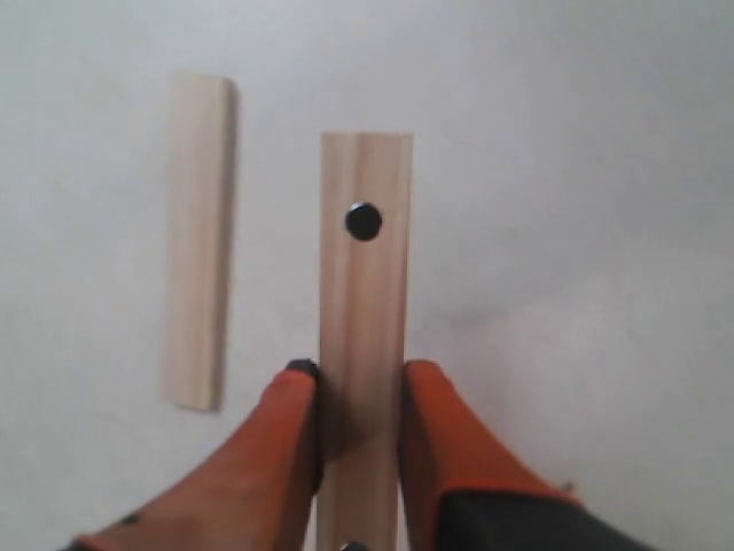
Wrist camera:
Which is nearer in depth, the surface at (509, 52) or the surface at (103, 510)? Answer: The surface at (509, 52), it seems.
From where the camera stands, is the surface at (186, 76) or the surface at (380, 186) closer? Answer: That's the surface at (380, 186).
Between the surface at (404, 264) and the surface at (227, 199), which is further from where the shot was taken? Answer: The surface at (227, 199).
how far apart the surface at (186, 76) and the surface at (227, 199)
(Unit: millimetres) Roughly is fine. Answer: I get 41 millimeters.
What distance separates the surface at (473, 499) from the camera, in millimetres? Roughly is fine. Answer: 66 millimeters.
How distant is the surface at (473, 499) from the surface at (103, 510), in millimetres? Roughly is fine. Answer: I get 190 millimeters.
